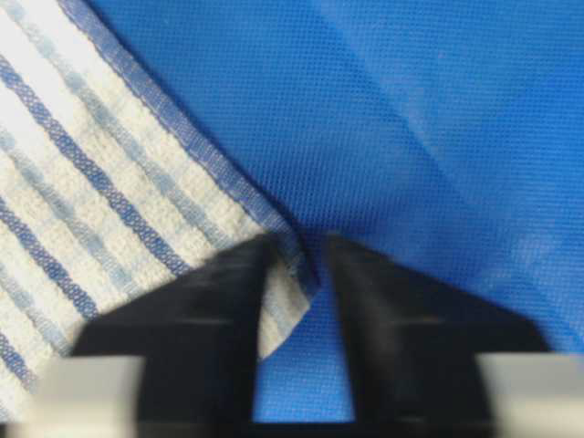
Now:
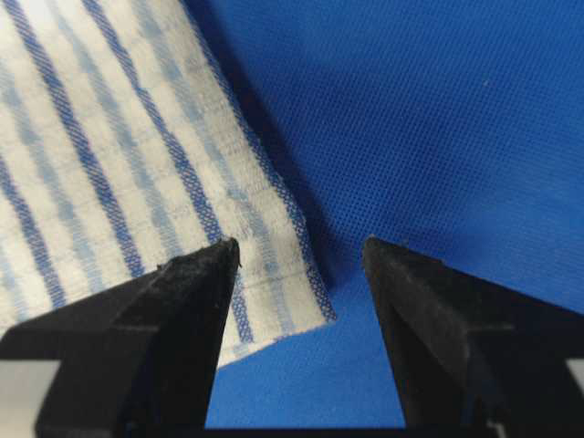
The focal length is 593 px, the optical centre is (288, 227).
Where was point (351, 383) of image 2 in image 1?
out of view
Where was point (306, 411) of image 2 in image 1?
out of view
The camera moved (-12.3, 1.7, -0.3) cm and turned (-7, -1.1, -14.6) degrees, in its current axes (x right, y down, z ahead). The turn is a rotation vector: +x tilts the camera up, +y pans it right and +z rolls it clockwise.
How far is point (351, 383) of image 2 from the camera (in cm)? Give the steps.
Same point in image 1: out of view, so can't triangulate
Depth by eye ≈ 18.8 cm
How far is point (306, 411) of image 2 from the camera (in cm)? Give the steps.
Same point in image 1: out of view, so can't triangulate
Depth by eye ≈ 19.0 cm
